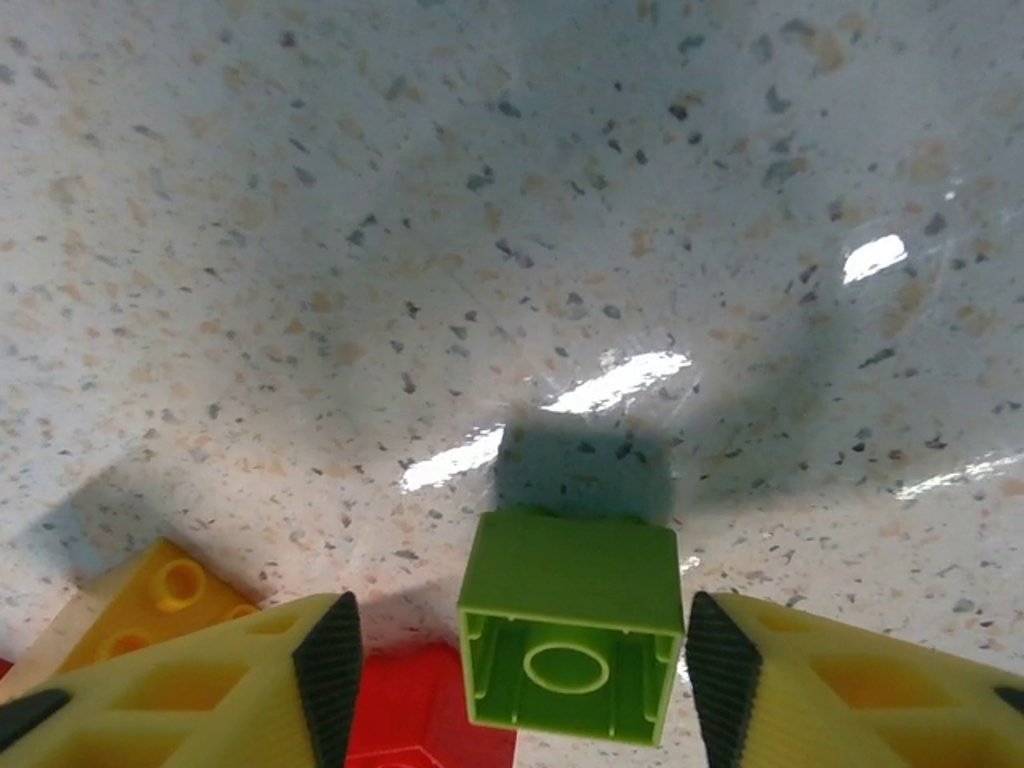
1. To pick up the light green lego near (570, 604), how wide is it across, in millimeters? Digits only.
31
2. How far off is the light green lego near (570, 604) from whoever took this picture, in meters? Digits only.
0.087
